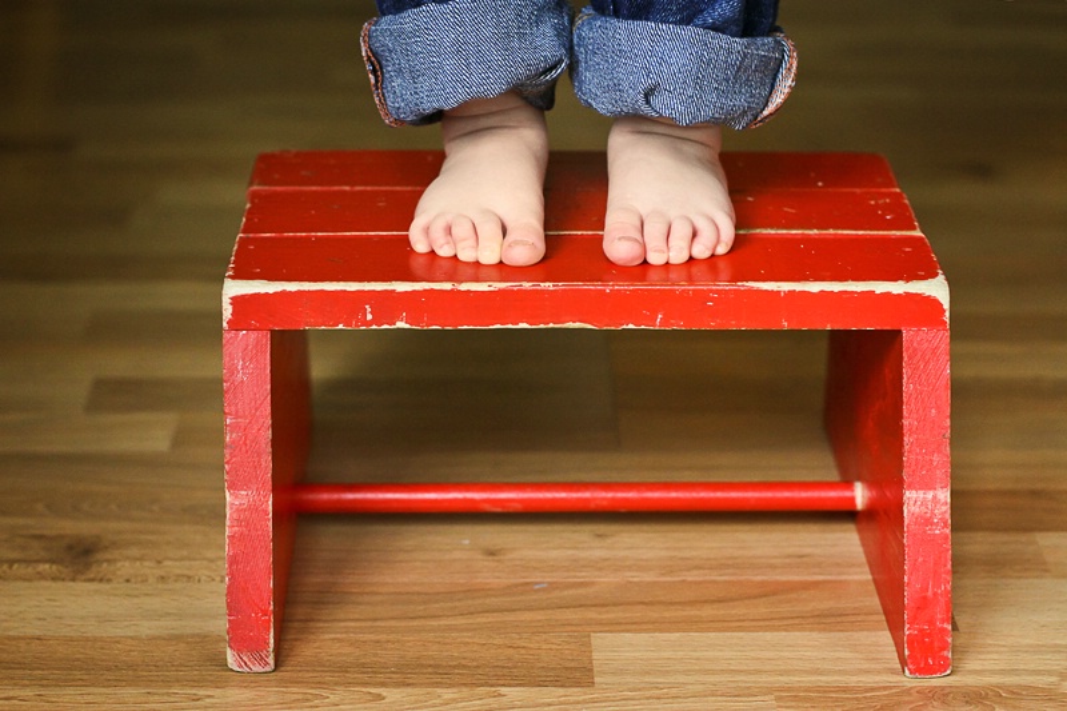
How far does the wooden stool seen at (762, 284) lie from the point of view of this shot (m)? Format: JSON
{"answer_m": 0.938}

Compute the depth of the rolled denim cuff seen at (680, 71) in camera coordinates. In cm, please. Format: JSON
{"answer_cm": 98.3}

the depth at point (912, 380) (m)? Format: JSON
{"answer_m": 0.946}

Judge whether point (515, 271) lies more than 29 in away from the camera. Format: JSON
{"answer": true}

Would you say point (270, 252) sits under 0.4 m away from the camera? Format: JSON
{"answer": false}

